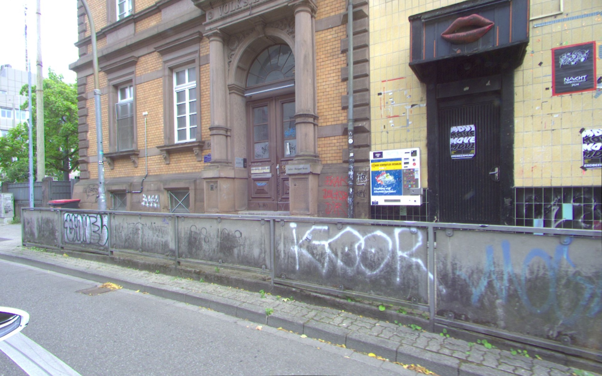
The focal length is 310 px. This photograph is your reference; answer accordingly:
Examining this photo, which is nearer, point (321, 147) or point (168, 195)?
point (321, 147)

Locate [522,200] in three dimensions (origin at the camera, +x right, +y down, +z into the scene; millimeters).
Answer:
(3706, 100, 5158)

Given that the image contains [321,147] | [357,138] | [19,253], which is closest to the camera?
[357,138]

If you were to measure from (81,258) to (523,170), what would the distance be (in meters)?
8.98

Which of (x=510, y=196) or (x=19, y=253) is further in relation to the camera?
(x=19, y=253)

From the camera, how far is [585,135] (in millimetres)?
4867

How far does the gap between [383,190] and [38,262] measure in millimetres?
7603

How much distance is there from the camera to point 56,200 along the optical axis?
11.4 meters

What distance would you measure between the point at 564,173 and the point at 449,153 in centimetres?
177

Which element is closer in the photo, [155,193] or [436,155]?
[436,155]

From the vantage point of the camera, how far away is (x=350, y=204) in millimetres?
6339

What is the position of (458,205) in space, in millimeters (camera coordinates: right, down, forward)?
(3024, 216, 5917)

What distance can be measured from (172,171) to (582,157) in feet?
31.8

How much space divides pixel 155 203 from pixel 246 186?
3156 millimetres

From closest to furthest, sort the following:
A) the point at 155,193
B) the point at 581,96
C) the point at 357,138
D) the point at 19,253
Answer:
1. the point at 581,96
2. the point at 357,138
3. the point at 19,253
4. the point at 155,193

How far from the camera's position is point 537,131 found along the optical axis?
516cm

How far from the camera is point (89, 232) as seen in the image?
677 centimetres

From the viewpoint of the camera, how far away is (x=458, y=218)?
5891 mm

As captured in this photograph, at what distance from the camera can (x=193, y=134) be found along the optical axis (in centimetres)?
948

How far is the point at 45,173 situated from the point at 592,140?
19.7 m

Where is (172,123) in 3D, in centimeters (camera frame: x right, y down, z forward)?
(-405, -213, 968)

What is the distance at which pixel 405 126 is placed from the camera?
6.16 meters

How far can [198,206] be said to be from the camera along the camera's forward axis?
8687mm
